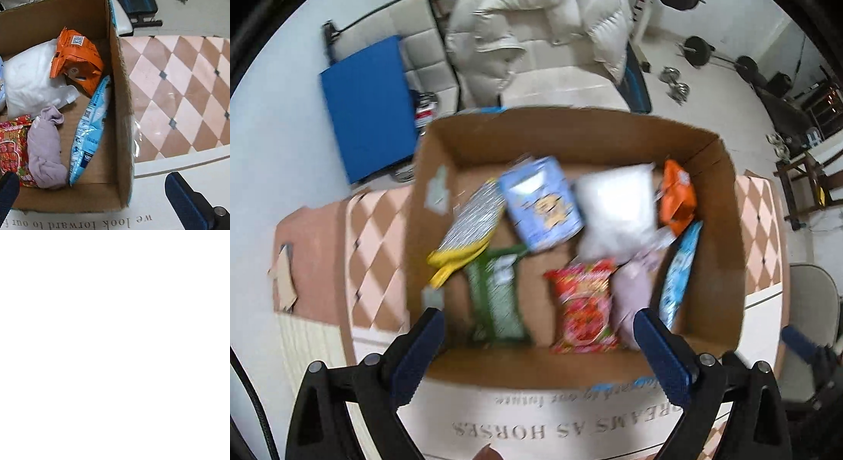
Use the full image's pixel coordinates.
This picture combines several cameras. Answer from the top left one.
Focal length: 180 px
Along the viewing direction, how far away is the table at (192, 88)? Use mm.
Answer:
Approximately 255 millimetres.
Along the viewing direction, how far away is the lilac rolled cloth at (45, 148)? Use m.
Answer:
Close to 0.223 metres.
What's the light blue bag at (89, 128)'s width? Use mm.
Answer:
roughly 35 millimetres
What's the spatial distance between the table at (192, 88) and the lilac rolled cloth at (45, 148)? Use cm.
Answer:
I'd say 24.6 centimetres.
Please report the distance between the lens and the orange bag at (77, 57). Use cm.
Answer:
Close to 20.3 centimetres.
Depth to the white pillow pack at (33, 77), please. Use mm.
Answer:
The camera is 216 millimetres from the white pillow pack at (33, 77).
